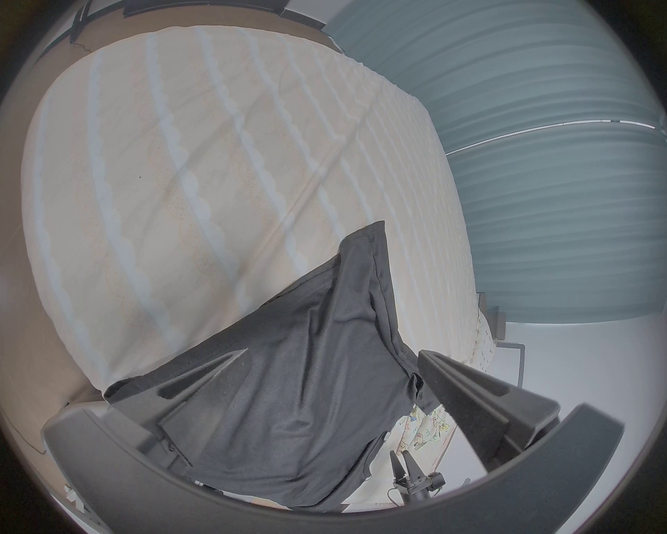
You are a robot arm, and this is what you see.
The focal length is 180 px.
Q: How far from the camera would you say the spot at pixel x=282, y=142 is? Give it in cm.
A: ~19.1 cm
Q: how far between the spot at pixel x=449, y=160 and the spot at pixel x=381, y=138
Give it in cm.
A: ~116.3 cm
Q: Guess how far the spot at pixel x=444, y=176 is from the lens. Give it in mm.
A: ~719 mm
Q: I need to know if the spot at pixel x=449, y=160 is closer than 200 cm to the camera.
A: Yes
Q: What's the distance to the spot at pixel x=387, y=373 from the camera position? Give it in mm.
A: ~293 mm
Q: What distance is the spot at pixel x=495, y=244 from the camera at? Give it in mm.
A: ~1154 mm
